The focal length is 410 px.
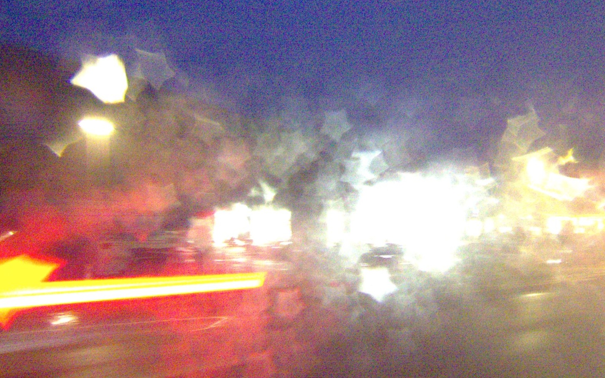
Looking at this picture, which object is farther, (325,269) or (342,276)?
(342,276)

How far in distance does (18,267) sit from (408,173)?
702cm

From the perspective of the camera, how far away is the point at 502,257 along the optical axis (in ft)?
34.8

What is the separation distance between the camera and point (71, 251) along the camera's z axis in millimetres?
2805

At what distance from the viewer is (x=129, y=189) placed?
9.34 feet

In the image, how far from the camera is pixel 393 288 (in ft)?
22.5

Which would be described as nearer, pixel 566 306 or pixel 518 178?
pixel 566 306

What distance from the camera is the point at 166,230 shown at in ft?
9.23

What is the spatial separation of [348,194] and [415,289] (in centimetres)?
2524

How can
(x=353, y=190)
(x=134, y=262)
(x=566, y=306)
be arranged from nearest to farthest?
(x=134, y=262), (x=566, y=306), (x=353, y=190)

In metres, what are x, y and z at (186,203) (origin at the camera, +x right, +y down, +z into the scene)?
(-0.79, 0.10, 2.86)

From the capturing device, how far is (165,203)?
287 centimetres

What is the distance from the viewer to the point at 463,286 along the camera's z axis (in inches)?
287

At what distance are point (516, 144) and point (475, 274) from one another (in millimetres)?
43144

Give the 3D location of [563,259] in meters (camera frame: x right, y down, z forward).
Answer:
(6.74, 1.74, 10.12)

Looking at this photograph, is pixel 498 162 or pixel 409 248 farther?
pixel 498 162

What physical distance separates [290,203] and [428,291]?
4869cm

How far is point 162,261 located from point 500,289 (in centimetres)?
675

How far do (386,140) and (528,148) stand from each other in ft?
134

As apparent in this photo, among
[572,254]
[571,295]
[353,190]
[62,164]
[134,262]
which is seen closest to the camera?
[134,262]

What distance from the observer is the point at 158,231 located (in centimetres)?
279

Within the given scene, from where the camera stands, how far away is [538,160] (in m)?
42.1

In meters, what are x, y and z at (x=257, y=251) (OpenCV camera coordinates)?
(-0.32, 0.43, 2.94)
